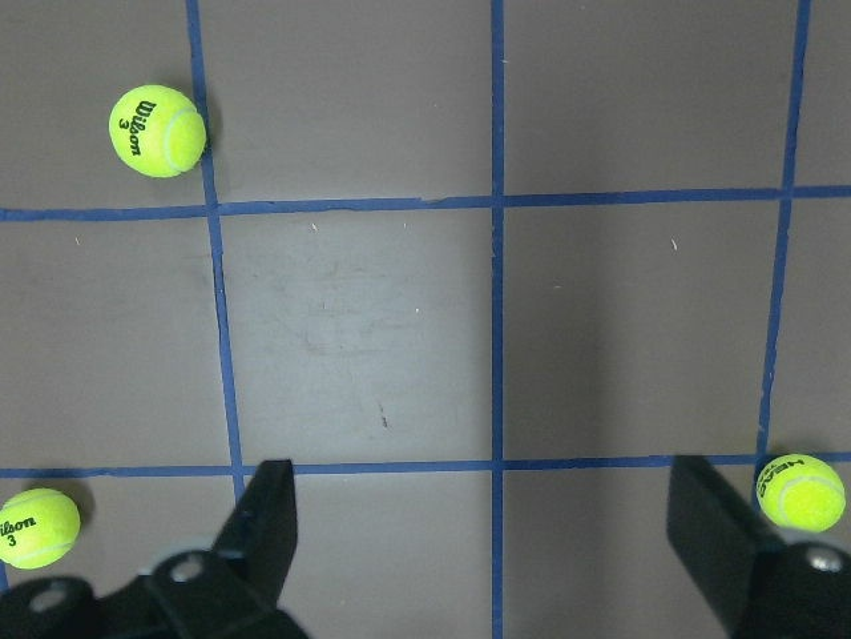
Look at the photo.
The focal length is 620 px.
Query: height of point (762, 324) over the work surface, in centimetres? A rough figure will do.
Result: Its height is 0 cm.
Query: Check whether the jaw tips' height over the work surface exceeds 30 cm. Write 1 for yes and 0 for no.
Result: 1
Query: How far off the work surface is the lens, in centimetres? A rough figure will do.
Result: It's 53 cm up.
